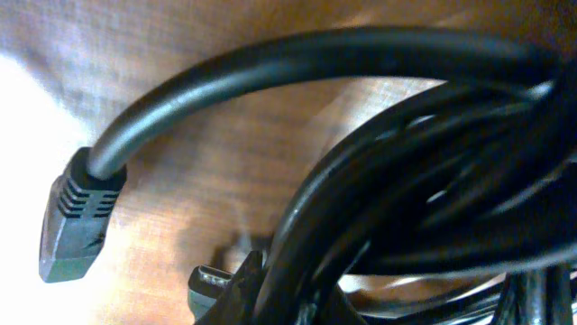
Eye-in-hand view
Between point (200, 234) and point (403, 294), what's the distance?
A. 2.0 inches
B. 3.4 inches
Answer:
B
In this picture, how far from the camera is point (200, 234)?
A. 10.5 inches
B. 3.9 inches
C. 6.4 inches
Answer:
B
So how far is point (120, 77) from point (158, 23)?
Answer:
0.6 inches
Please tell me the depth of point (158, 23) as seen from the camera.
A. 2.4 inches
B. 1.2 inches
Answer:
A
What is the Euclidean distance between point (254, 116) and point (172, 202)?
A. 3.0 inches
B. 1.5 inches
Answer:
B
